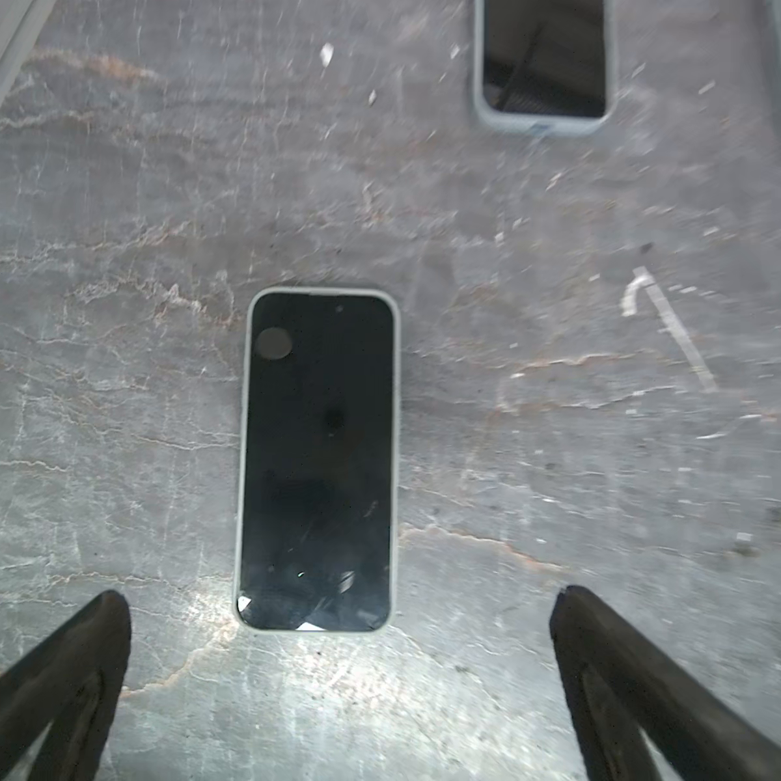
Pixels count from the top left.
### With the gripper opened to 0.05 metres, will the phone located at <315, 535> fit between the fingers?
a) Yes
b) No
b

